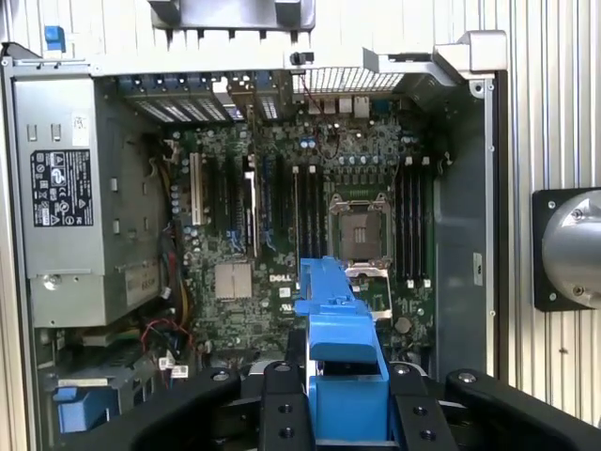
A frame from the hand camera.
Let me know the depth of the surface at (442,281). Use millimetres. The surface at (442,281) sits about 445 millimeters away.
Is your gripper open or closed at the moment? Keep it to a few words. It looks closed.
Quick one: depth of the motherboard at (283,236)? Use millimetres. Depth: 460 millimeters.
I want the one farther from the camera, the surface at (98,107) or the surface at (301,165). Farther: the surface at (301,165)
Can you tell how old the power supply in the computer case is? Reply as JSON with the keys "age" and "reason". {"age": null, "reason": "The power supply's age can't be told from the photo."}
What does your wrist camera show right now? An open desktop computer case seen from above, with its circuit board, memory slots and metal power supply visible, and a black and blue gripper reaching in from the bottom edge.
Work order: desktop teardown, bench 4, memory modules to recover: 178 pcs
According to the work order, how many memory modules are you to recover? The work order lists 178 pcs to recover.
